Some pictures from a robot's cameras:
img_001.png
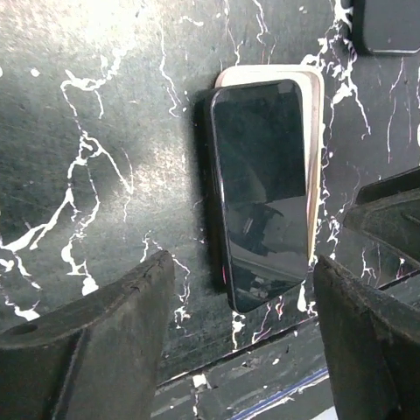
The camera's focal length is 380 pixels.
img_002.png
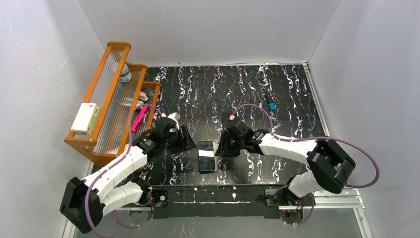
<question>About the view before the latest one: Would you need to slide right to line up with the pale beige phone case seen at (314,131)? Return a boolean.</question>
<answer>true</answer>
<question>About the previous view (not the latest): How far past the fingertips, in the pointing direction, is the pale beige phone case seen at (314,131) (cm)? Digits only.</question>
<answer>13.5</answer>
